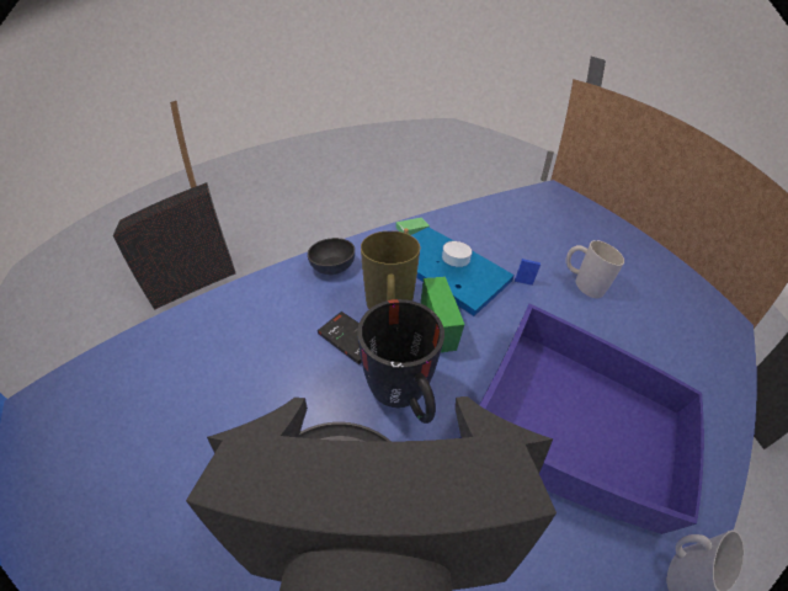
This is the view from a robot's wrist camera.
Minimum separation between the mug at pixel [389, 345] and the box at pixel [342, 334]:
1.9 centimetres
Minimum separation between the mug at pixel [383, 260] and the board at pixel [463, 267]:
3.7 centimetres
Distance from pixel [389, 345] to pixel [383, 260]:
15.1 centimetres
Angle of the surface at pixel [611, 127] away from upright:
0°
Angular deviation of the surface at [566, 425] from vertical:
90°
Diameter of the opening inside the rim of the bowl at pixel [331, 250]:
8.1 centimetres
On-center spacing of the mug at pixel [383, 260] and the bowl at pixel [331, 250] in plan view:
13.5 centimetres
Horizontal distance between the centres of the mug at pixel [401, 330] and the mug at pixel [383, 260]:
14.8 centimetres
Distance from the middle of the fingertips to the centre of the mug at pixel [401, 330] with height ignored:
12.4 centimetres
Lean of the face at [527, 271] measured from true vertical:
0°
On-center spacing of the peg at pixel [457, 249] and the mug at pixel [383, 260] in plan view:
16.0 centimetres
